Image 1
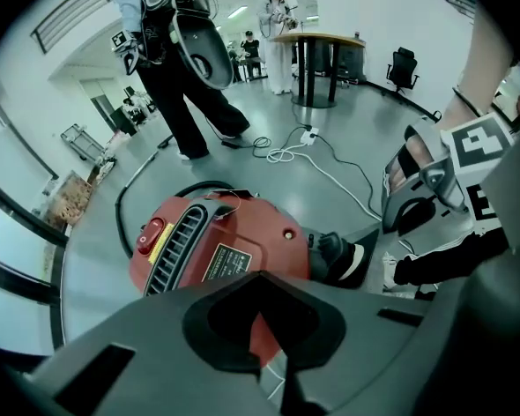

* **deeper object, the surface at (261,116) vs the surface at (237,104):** surface at (237,104)
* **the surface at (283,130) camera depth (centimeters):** 103.6
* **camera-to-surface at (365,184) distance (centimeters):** 66.4
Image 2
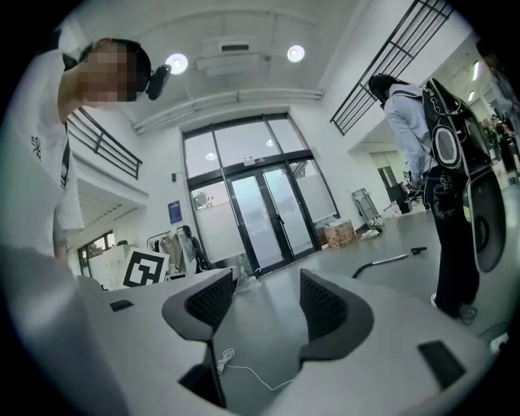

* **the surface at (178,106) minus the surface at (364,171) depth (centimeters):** -76.0
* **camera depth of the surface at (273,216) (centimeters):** 297.5
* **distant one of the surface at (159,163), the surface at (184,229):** surface at (159,163)
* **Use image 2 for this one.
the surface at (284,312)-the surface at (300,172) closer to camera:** surface at (284,312)
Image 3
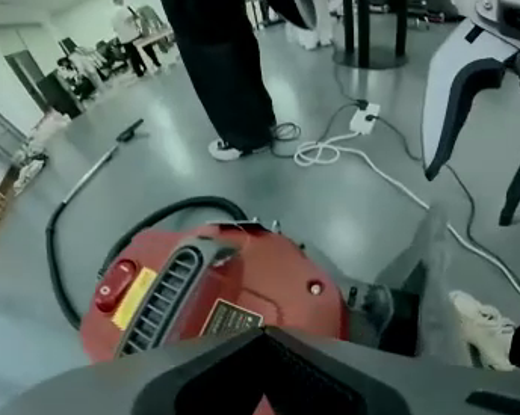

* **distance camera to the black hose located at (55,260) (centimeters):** 87.8
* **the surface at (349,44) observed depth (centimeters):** 162.7
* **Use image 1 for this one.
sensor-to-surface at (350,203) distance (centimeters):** 61.5
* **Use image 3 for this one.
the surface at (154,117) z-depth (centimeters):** 158.1
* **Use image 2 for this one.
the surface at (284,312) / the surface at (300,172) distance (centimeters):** 325.1
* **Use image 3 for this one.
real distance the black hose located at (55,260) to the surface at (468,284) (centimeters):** 160.4
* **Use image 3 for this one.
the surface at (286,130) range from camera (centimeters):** 106.0
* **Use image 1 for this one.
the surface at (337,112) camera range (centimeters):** 115.1
